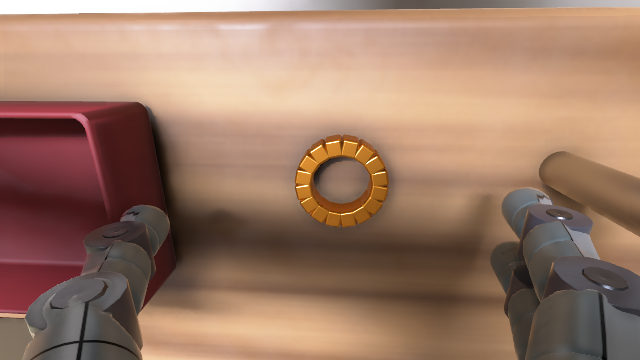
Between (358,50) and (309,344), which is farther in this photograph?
(309,344)

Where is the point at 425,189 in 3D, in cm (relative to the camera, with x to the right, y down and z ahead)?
(6.1, 0.5, 17.8)

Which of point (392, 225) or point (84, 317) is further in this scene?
point (392, 225)

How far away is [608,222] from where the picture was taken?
0.178 m

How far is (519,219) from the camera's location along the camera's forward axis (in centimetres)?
10.3

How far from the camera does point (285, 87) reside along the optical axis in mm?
163

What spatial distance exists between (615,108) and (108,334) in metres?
0.226

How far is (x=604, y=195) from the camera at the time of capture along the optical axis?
0.128 m

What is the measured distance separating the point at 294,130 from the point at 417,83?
6.9 cm

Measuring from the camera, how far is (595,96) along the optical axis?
156mm

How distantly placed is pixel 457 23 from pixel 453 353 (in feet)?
0.693

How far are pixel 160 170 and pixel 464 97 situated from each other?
175 mm

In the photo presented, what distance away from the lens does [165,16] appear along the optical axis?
0.158 meters

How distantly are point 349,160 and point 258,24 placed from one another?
8.4 cm

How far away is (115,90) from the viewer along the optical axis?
0.169 meters

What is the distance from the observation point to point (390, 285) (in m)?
0.202

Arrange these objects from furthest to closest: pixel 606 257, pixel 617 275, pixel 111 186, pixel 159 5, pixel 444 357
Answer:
pixel 159 5, pixel 444 357, pixel 606 257, pixel 111 186, pixel 617 275

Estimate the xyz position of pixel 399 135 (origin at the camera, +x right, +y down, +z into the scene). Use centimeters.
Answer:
(4.3, -2.4, 16.8)

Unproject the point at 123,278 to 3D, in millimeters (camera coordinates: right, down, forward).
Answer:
(-51, 26, 81)

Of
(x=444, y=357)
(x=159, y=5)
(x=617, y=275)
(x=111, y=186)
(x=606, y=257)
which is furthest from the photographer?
(x=159, y=5)

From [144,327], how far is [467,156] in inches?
9.82

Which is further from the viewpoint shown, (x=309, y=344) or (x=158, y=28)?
(x=309, y=344)

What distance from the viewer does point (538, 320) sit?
2.38 inches
